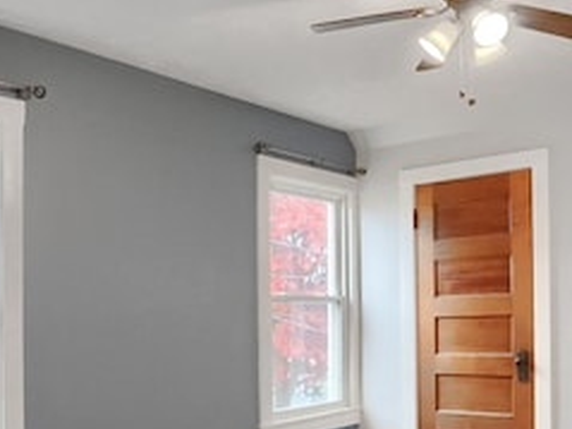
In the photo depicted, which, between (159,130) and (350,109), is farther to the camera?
(350,109)

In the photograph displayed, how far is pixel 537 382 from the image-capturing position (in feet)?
15.1

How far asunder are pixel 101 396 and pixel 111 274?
56cm

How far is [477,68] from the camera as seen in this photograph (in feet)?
13.2

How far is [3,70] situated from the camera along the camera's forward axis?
3.35 metres

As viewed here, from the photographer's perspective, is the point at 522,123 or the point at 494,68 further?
the point at 522,123

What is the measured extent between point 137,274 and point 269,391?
1.21m

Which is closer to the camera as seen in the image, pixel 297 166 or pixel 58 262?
pixel 58 262

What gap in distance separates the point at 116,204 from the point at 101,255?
0.25 metres

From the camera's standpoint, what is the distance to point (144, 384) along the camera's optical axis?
3.76 metres

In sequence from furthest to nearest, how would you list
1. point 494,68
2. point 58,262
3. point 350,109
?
point 350,109, point 494,68, point 58,262

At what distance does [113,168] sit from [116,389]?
3.34 feet

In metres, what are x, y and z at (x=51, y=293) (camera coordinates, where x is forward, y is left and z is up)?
(3.39, 1.01, -0.34)

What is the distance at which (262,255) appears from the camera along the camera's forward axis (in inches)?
181

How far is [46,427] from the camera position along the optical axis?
329cm

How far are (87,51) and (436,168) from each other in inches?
93.7

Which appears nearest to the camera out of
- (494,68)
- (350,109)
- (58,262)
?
(58,262)

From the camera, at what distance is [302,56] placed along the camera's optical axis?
12.7 ft

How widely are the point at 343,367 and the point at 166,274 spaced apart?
70.0 inches

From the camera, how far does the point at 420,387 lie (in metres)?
5.05

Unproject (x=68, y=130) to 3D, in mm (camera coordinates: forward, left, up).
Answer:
(3566, 957, 357)

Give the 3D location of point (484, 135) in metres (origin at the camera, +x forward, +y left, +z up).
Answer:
(4.99, -1.20, 0.46)

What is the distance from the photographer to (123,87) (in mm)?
3852
